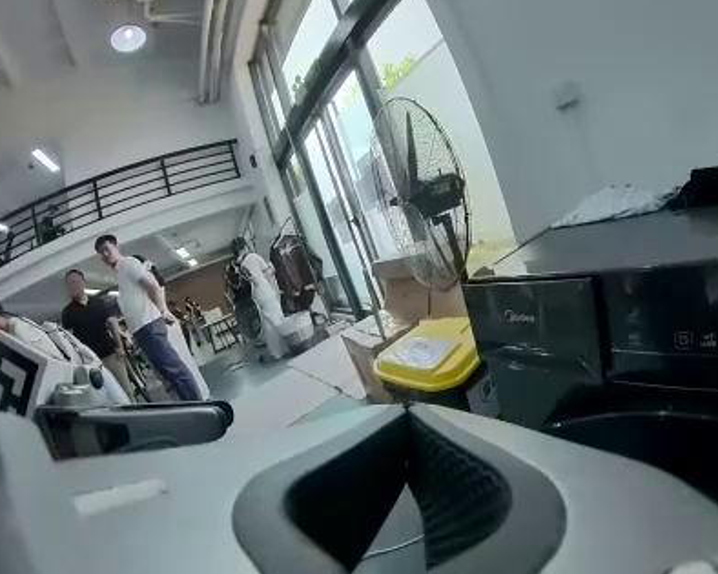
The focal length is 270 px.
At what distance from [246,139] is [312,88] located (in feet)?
7.515

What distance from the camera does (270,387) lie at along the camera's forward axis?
255.6 centimetres

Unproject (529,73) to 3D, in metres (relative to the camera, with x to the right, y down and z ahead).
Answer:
(0.591, -0.785, 0.714)

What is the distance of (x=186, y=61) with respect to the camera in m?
4.036

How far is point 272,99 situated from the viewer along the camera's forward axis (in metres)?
3.615

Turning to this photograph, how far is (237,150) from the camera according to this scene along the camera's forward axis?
4760 millimetres

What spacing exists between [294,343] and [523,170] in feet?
9.594

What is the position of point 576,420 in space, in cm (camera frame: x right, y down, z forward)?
(27.1, 17.8, 26.7)

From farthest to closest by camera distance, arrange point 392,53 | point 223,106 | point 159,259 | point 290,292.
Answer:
point 159,259, point 223,106, point 290,292, point 392,53

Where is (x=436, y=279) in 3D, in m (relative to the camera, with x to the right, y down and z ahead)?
(0.324, -0.030, 1.122)

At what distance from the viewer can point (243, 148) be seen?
4453 mm

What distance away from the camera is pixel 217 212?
4687 mm

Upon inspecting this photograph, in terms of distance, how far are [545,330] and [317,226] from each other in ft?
11.713

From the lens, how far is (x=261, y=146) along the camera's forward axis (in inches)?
156.02

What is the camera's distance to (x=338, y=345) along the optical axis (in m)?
2.923

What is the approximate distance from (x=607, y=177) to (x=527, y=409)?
836 millimetres

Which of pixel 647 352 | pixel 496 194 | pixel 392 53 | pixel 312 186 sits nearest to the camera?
pixel 647 352

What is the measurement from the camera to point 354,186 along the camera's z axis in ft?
8.427

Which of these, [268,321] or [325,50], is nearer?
[325,50]

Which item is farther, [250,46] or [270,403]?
[250,46]

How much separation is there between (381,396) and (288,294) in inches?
103.88

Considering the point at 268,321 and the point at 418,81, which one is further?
the point at 268,321

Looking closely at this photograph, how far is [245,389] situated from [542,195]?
302.7cm
